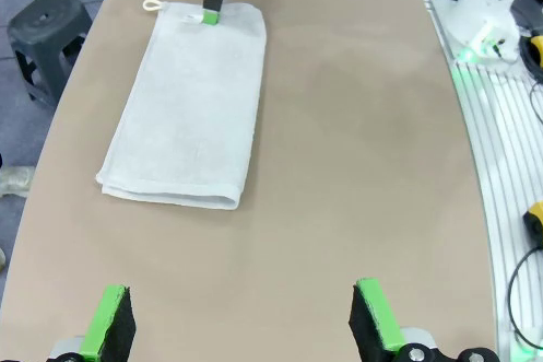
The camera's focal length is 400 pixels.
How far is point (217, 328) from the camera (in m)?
0.40
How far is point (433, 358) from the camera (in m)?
0.09
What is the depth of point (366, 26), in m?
0.61
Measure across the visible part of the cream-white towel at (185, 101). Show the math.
Actual size ≈ 17.3 cm
Edges: (131, 93), (255, 112)
Size in the image = √((255 − 131)² + (112 − 93)²) = 125 px
